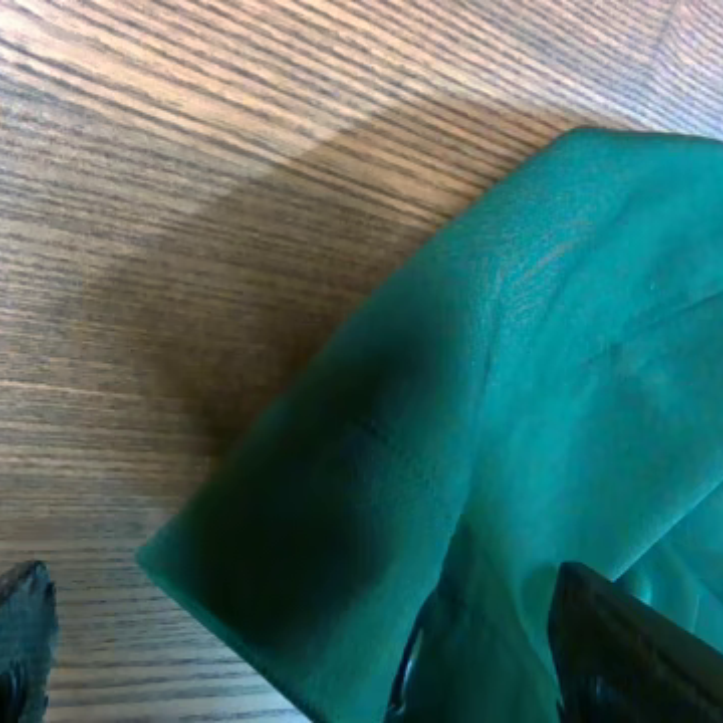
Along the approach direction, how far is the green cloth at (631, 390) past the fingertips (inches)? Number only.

3.6

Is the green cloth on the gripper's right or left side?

right

